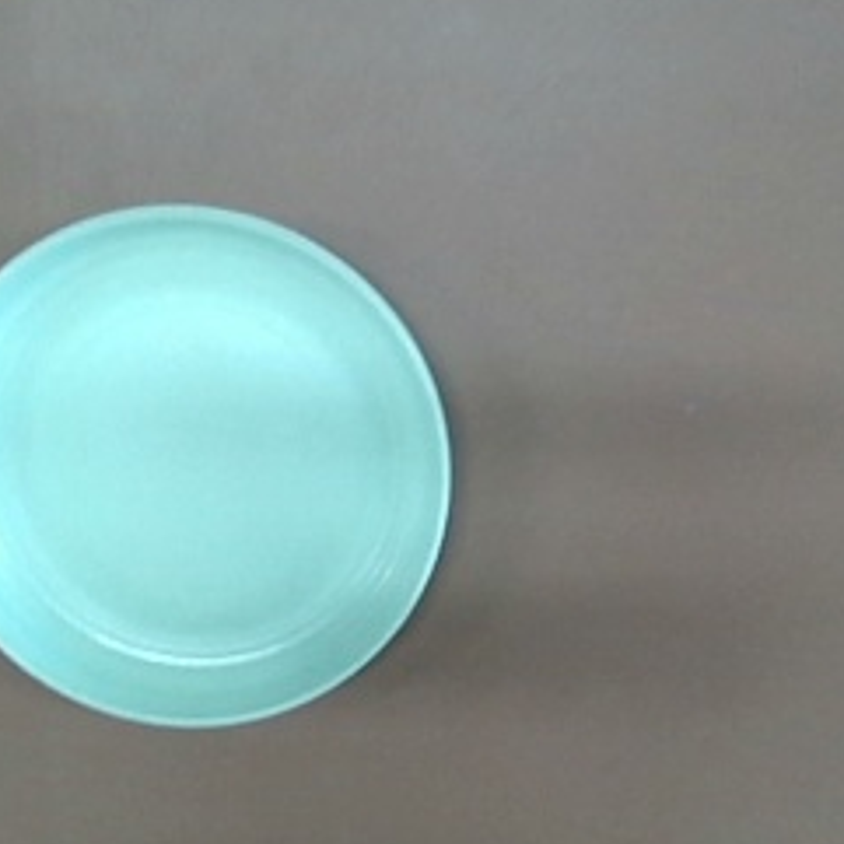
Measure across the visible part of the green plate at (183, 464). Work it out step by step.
Actual span ≈ 19.9 cm
Edge pixels: (185, 208), (185, 726)
Span in the image = 726 - 208 = 518 px
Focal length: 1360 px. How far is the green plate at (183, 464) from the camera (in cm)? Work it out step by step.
Depth = focal length × actual span / span in the image = 1360 × 19.9 / 518 = 52.2 cm
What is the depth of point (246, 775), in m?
0.56
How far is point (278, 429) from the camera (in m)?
0.52
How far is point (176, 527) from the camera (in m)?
0.53
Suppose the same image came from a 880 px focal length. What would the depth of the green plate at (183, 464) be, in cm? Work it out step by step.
Depth = focal length × actual span / span in the image = 880 × 19.9 / 518 = 33.8 cm
